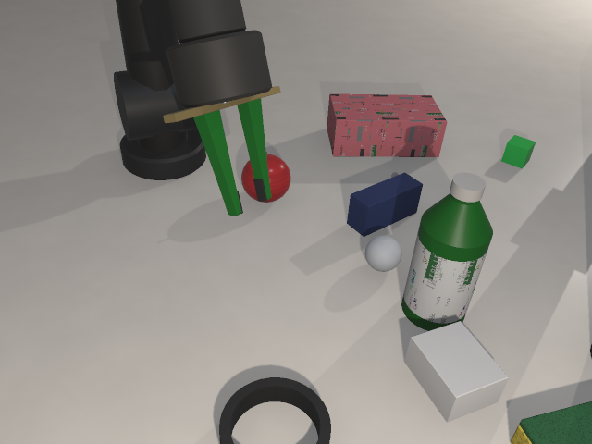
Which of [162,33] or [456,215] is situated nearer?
[456,215]

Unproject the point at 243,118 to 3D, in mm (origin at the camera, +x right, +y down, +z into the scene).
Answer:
(-44, -86, 459)

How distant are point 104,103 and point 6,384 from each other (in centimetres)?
59.0

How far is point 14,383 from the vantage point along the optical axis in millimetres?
509

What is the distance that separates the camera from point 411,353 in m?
0.531

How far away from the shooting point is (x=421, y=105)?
2.861ft

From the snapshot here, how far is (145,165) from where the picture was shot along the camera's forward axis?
0.766 meters

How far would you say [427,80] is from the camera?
111.2cm

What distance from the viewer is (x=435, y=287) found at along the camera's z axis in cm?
54.6

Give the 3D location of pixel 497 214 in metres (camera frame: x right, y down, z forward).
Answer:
(0.278, -0.011, 0.757)

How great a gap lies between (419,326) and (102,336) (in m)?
0.330

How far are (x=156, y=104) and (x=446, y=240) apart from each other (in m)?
0.427

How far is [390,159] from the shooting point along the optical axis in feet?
2.821

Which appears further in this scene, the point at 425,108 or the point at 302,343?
the point at 425,108

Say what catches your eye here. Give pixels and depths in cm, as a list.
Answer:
- bottle (448, 255): 51.8 cm
- block (384, 203): 69.0 cm

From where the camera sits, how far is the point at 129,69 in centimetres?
72.4

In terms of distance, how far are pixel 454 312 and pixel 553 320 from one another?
0.127 meters

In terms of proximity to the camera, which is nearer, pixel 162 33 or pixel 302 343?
pixel 302 343
